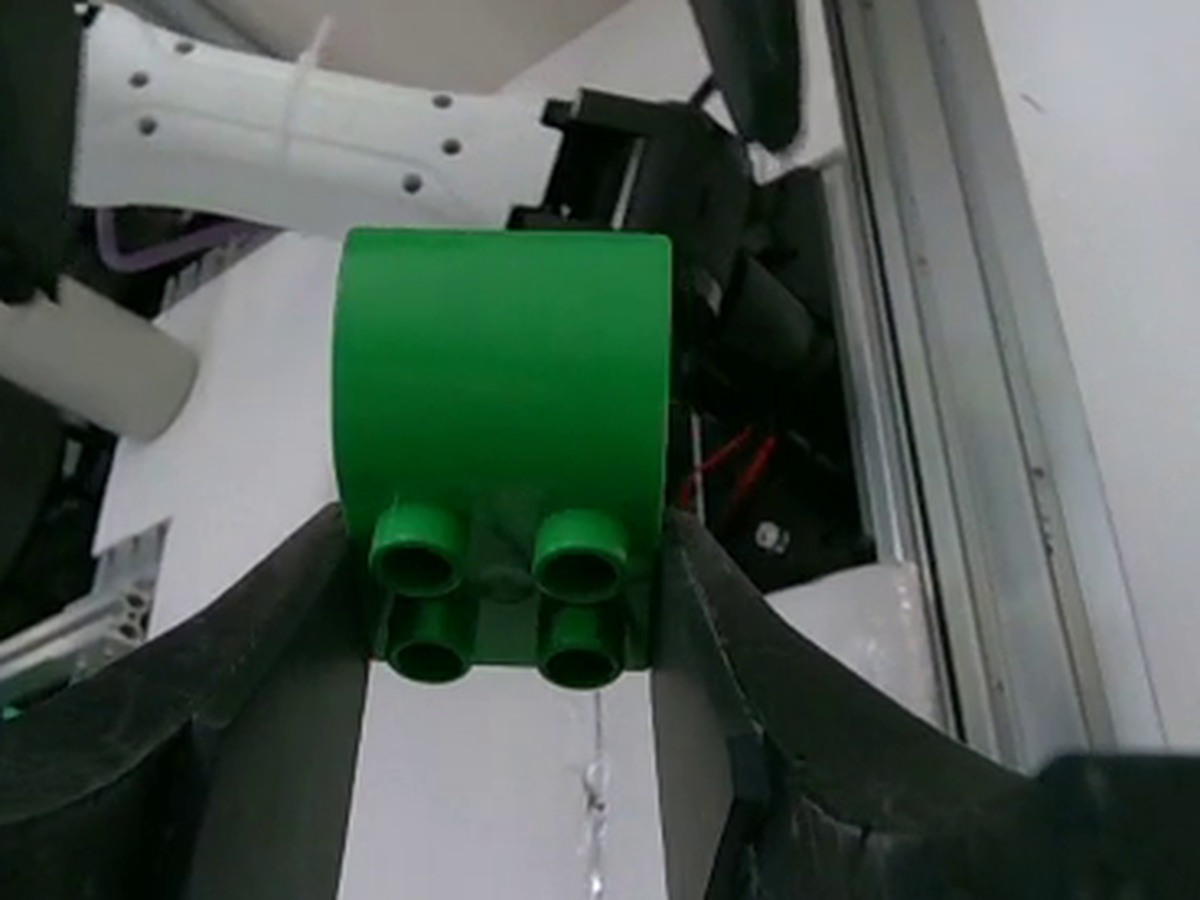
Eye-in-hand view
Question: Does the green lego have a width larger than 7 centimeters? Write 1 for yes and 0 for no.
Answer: 0

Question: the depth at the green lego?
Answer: Around 11.9 centimeters.

